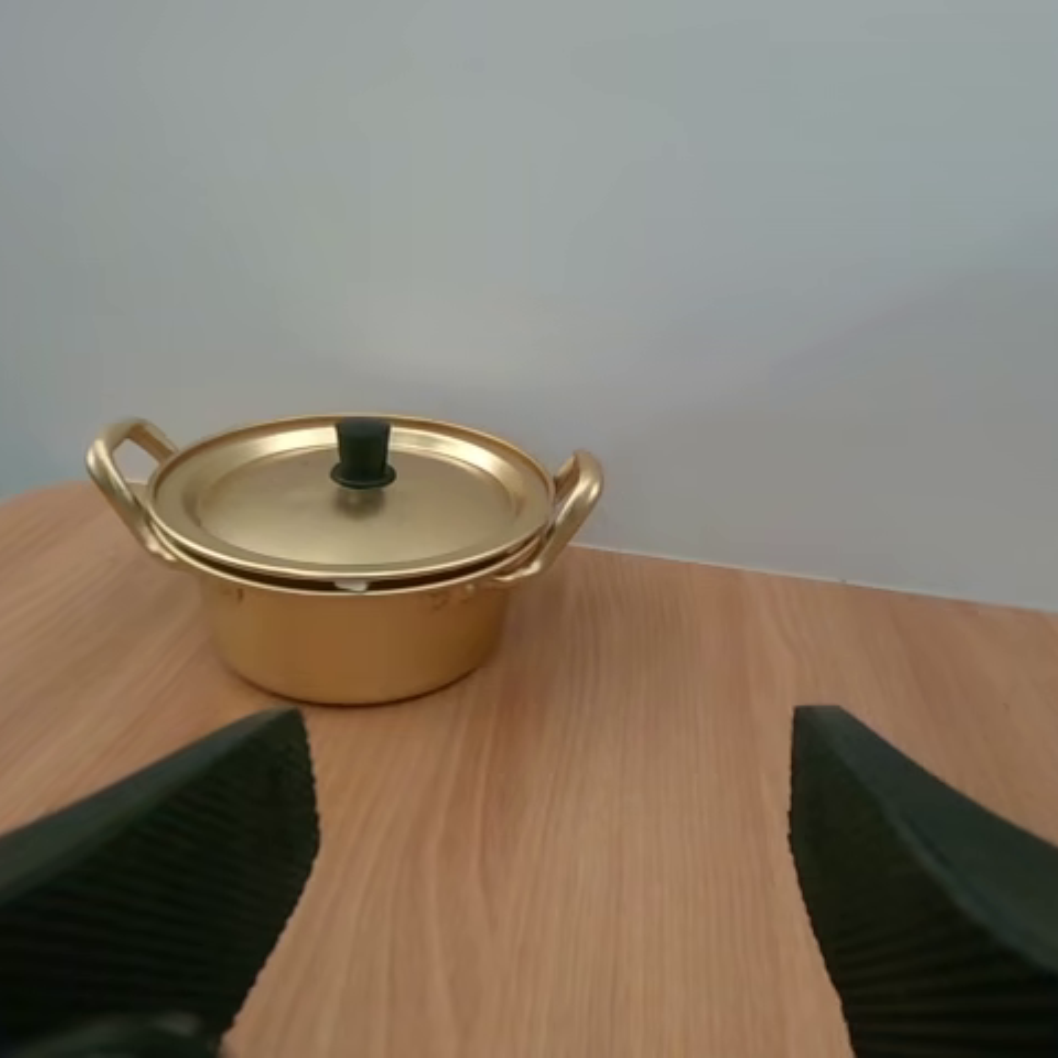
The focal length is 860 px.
### Length of the lid at (316,497) (cm)? Format: JSON
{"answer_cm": 16.5}

### In this picture, how far from the camera is the round black knob at (360,468) (cm)? Format: JSON
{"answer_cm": 37.3}

